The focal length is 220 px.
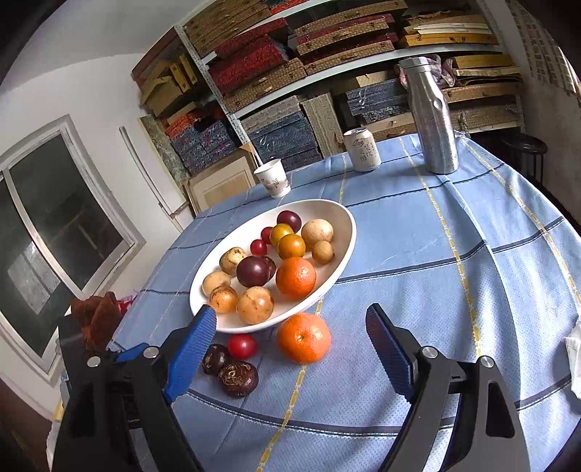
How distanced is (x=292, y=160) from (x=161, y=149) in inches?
41.20

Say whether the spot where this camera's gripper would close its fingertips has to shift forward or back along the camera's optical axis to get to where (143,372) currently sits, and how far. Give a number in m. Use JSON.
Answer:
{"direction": "back", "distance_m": 0.074}

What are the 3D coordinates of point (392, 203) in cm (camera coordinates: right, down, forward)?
(15.7, -6.9, 32.1)

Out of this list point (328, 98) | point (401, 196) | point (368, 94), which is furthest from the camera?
point (328, 98)

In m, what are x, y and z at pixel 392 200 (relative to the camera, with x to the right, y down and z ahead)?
(0.160, -0.076, 0.327)

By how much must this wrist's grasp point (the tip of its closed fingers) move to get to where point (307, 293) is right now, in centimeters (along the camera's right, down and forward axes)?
(1.5, 1.2, 10.2)

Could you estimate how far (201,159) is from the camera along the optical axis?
5.041 feet

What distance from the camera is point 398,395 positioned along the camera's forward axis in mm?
129

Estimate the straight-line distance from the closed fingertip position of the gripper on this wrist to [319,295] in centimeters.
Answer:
8.0

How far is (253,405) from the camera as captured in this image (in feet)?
0.565

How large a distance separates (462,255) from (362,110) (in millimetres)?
1175

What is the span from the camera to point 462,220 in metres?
0.219

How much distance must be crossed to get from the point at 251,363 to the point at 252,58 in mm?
1342

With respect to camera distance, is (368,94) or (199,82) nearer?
(368,94)

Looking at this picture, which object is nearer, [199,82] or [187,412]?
[187,412]

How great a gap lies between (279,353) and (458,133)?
0.558 meters

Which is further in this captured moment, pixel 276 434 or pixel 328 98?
pixel 328 98

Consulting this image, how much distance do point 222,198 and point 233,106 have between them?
0.645 m

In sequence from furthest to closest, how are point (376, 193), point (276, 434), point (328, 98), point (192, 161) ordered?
1. point (192, 161)
2. point (328, 98)
3. point (376, 193)
4. point (276, 434)

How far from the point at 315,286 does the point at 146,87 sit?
6.267 ft

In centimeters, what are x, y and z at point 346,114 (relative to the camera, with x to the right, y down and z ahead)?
(33.5, -81.7, 117.2)

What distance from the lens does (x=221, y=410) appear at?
17.8 cm

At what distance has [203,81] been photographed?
3.864ft

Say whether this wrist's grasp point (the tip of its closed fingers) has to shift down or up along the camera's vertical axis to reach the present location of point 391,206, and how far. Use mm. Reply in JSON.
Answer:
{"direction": "up", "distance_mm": 99}

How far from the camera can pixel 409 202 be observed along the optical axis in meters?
0.301

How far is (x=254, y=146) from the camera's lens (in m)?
1.358

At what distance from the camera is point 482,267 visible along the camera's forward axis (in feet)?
0.515
